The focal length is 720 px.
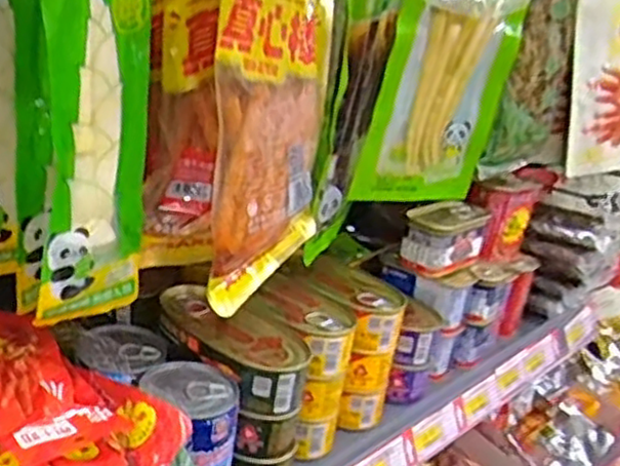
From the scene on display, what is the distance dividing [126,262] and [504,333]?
1.943ft

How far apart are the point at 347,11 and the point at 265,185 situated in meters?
0.160

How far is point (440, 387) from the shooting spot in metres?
0.787

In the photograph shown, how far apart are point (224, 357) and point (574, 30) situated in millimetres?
548

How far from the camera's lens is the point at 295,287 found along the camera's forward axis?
672 millimetres

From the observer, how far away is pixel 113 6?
412mm

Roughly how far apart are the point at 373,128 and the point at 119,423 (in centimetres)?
36.5

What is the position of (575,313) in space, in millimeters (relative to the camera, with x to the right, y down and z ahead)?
(321, 105, 992)

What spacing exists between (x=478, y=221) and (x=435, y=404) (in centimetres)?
19.1

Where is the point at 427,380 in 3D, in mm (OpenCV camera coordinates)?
(113, 151, 764)

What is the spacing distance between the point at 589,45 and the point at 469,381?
38.4cm

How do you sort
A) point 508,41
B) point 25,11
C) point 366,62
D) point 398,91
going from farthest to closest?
point 508,41
point 398,91
point 366,62
point 25,11

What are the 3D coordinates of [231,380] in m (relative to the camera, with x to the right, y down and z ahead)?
(-0.060, 0.110, 0.534)

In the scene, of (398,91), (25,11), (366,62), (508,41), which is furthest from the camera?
(508,41)

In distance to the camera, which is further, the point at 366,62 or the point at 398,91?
the point at 398,91

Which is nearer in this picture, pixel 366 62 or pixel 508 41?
pixel 366 62

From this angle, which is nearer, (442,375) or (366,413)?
(366,413)

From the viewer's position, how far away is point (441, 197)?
0.785 meters

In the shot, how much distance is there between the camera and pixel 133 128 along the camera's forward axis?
0.449 metres

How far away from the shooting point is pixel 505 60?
765 millimetres

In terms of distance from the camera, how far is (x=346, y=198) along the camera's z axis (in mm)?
691

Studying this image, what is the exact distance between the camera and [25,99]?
1.338ft

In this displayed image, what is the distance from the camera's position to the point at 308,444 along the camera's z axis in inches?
24.55
